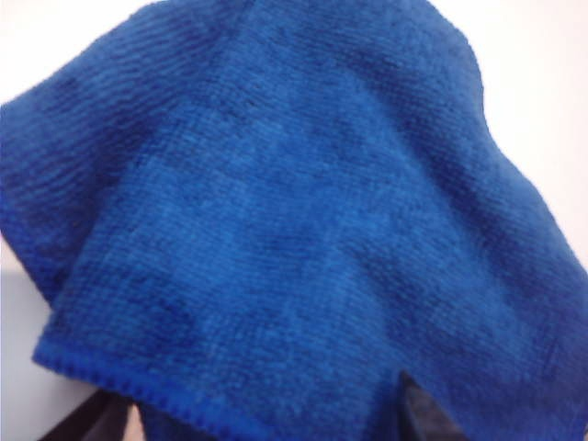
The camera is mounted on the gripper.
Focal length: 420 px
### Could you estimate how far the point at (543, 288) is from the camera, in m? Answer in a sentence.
The point at (543, 288) is at a depth of 0.121 meters.

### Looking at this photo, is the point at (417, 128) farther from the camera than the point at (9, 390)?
yes

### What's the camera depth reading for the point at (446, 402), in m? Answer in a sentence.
The point at (446, 402) appears at a camera distance of 0.112 meters.

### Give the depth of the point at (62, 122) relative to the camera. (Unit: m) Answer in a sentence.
Looking through the camera, the point at (62, 122) is about 0.097 meters away.

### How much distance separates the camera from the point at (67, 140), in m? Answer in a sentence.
Seen from the camera, the point at (67, 140) lies at a depth of 0.097 meters.

